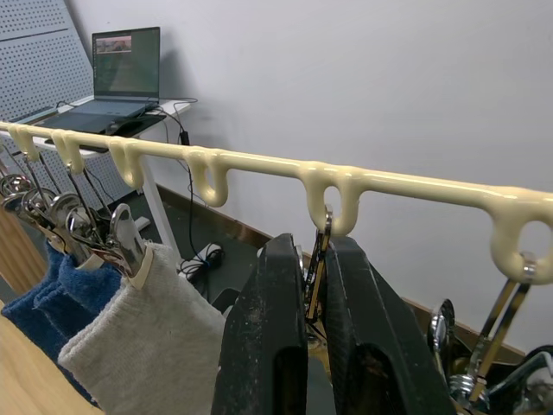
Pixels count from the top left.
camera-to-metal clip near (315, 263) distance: 8.7 cm.
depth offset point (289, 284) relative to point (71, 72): -126.5 cm.
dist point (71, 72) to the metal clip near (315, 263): 159.7 cm.
